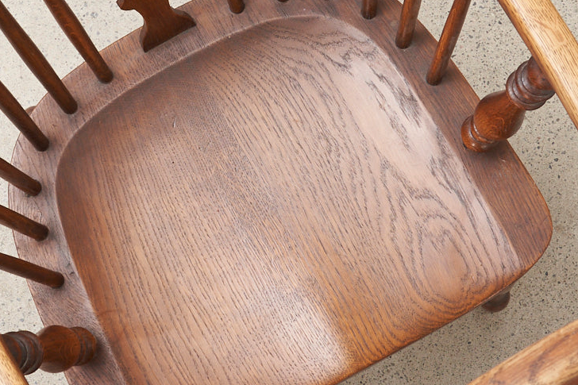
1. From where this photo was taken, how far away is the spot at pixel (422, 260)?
4.5 ft
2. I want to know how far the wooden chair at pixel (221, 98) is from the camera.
4.8 ft
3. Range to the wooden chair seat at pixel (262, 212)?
4.6 ft
